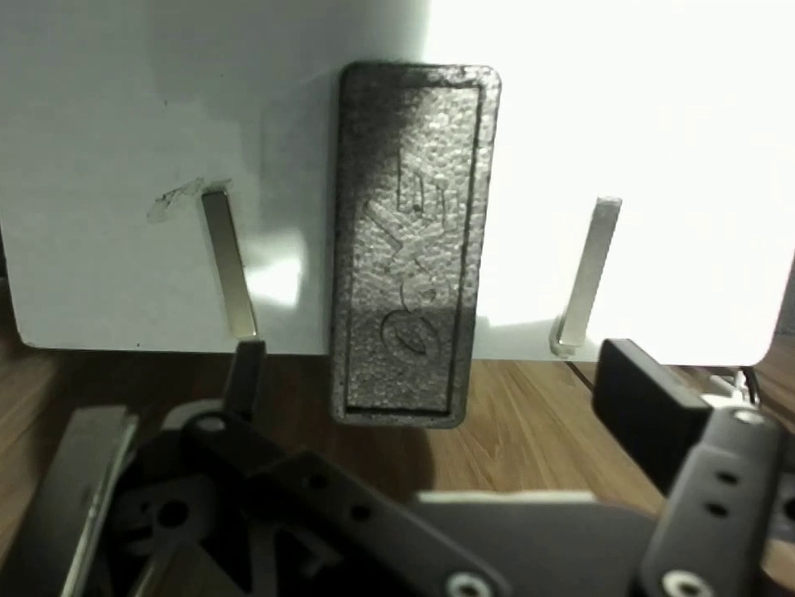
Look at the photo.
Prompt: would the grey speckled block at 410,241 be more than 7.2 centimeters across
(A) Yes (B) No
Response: (B)

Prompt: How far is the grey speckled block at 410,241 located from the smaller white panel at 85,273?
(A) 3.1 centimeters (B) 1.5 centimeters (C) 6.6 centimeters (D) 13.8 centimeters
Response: (D)

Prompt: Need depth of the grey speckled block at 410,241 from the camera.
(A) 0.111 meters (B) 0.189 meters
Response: (B)

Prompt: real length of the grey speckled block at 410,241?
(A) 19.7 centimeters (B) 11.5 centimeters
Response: (B)

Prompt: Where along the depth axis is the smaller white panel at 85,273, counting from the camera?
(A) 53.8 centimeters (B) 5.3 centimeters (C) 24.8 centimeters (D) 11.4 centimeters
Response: (C)

